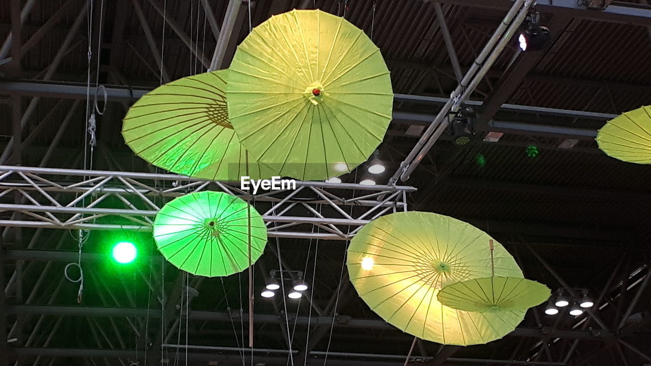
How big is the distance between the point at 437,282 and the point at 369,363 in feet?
31.4

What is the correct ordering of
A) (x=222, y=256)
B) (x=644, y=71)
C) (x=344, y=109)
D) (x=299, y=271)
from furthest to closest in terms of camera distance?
(x=299, y=271) > (x=644, y=71) > (x=222, y=256) > (x=344, y=109)

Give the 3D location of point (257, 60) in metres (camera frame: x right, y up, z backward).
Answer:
(-0.42, 0.75, -4.53)

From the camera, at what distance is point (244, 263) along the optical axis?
22.6 feet

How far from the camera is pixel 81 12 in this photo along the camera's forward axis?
8.46 metres

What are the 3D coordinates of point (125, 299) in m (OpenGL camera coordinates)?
(-4.07, -2.38, -15.05)

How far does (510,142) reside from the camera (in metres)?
9.90

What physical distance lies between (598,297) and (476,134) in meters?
8.34

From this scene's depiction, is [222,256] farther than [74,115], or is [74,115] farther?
[74,115]

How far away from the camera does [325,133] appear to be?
15.5ft

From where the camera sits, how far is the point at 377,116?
15.8 feet

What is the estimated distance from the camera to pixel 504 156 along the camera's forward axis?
11602mm

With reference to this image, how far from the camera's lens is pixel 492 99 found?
340 inches

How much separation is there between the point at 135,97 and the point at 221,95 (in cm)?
348

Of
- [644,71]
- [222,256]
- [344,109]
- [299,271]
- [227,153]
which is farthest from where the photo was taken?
[299,271]

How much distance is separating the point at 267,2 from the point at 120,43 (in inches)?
84.7

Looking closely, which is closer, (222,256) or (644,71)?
(222,256)

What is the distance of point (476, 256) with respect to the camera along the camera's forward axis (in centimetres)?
645

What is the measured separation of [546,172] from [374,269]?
666 cm

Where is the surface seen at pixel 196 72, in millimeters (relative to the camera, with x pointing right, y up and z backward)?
(-1583, 1346, -9031)

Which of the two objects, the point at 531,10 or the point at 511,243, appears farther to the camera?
the point at 511,243

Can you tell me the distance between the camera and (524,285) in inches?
220

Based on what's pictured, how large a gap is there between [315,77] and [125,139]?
183cm
